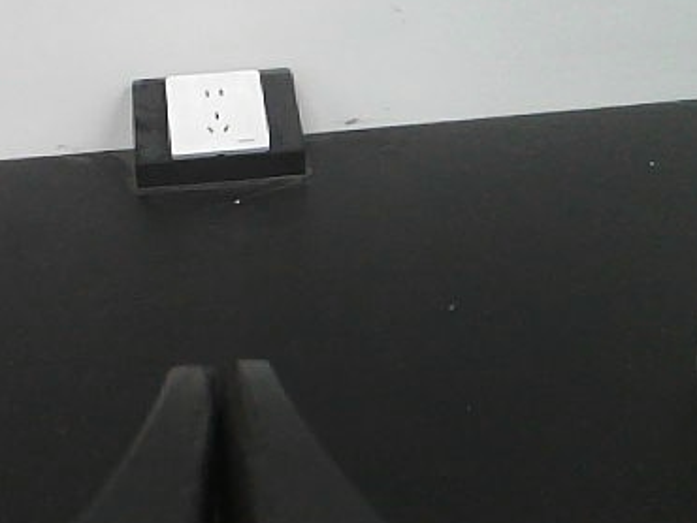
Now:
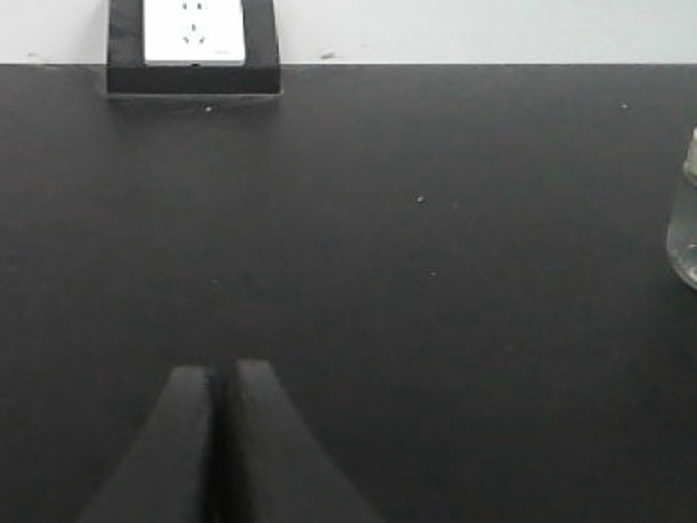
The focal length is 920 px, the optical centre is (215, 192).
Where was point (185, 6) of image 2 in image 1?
[207, 94]
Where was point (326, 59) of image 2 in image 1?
[350, 124]
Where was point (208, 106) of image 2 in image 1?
[237, 197]
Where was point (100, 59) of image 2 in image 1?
[129, 148]
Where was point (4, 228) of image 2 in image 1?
[52, 375]
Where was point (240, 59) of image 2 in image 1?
[263, 145]
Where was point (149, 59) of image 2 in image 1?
[176, 153]
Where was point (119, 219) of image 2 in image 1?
[160, 355]
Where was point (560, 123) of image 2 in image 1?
[587, 192]
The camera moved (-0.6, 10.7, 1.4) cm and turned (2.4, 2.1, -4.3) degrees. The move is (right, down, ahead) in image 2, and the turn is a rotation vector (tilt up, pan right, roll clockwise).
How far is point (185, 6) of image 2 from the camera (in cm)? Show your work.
Same point in image 1: (207, 94)
Lens distortion: small
Corrected for the turn = (207, 94) rotated by (-2.4, -2.1, 4.3) degrees = (179, 131)
Disparity in y = 131 − 6 = 125 px
Pixels from centre = 131 − 192 = -61 px
Depth = (focal length × move down − pixels from centre × move ahead) / disparity = (920 × 10.7 − (-61) × 1.4) / 125 = (9844 − (-85.4)) / 125 = 9929.4 / 125 = 79.4 cm
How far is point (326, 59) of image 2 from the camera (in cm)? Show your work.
Same point in image 1: (350, 124)
Lens distortion: small
Corrected for the turn = (350, 124) rotated by (-2.4, -2.1, 4.3) degrees = (319, 172)
Disparity in y = 172 − 59 = 113 px
Pixels from centre = 172 − 192 = -20 px
Depth = (focal length × move down − pixels from centre × move ahead) / disparity = (920 × 10.7 − (-20) × 1.4) / 113 = (9844 − (-28)) / 113 = 9872 / 113 = 87.4 cm
